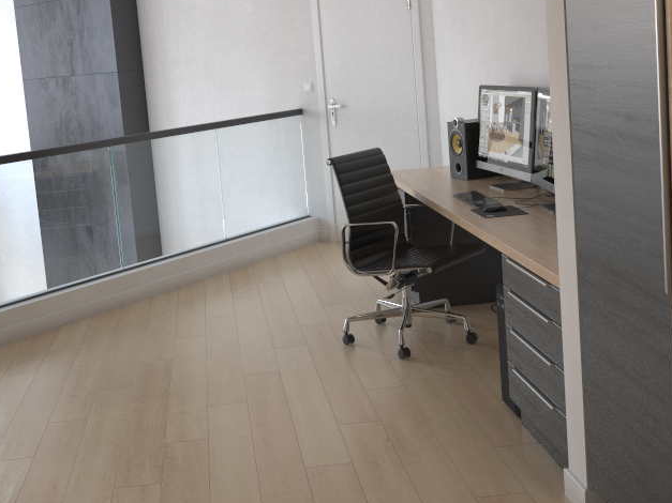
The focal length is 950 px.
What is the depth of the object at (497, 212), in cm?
434.5
